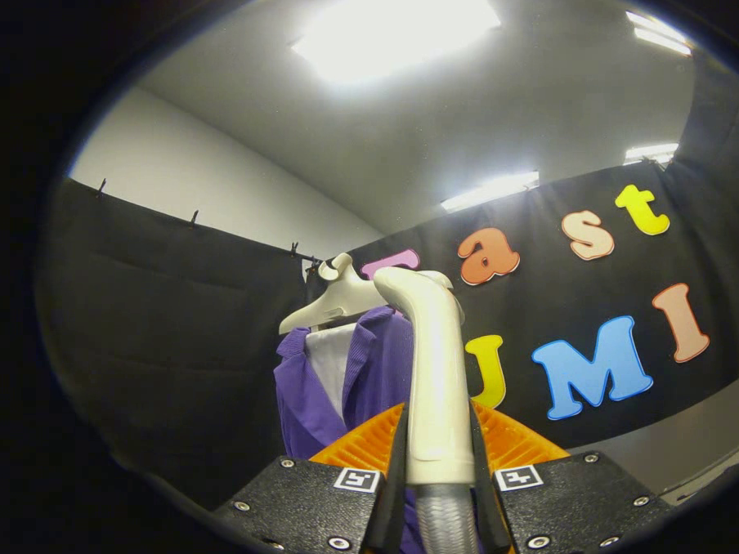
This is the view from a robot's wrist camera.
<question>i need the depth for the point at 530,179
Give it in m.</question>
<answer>Around 2.252 meters.</answer>
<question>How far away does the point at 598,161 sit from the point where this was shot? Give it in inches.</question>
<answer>Around 71.9 inches.</answer>
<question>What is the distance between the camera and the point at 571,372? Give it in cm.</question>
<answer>Around 57.4 centimeters.</answer>
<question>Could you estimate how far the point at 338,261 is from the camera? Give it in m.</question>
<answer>Around 0.498 meters.</answer>
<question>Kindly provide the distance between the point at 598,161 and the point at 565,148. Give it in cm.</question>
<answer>Around 51.6 centimeters.</answer>
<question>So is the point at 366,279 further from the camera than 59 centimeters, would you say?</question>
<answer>Yes.</answer>
